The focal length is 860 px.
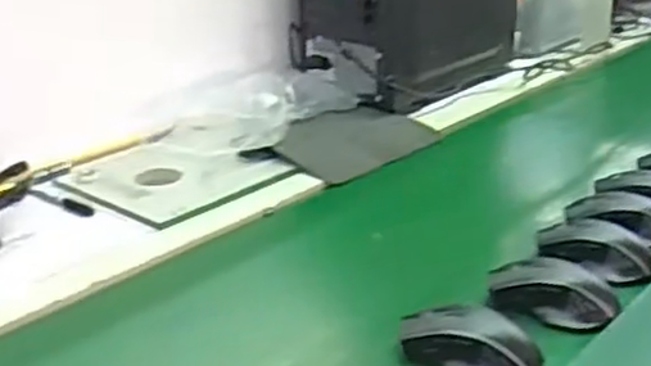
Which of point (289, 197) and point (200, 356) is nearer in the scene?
point (200, 356)

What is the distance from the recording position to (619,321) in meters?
0.74

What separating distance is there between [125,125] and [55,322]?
1.566 ft

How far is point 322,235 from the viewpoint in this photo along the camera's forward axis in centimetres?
90.8

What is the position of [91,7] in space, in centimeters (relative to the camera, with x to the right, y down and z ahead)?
(-30.0, -22.6, 111.1)

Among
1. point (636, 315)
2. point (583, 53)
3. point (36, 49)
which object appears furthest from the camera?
point (583, 53)

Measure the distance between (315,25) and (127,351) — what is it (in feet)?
2.19

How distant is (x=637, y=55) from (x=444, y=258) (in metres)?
1.02

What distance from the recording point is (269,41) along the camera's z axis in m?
1.32

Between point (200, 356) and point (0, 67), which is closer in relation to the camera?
point (200, 356)

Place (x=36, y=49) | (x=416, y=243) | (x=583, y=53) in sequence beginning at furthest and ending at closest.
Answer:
(x=583, y=53)
(x=36, y=49)
(x=416, y=243)

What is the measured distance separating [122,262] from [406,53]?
21.62 inches

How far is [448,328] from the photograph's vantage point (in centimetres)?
71.0

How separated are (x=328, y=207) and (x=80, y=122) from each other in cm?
37.3

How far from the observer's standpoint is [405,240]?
0.95m

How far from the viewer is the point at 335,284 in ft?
2.73

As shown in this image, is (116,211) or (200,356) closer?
(200,356)

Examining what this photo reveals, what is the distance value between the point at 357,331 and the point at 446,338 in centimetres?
14.4

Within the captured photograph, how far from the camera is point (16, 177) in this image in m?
1.02

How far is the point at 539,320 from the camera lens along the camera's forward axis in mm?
771

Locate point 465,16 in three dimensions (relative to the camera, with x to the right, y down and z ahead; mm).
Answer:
(216, -258, 1324)

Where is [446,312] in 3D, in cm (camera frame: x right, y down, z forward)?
(10.1, 10.9, 72.6)

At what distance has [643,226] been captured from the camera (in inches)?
34.50
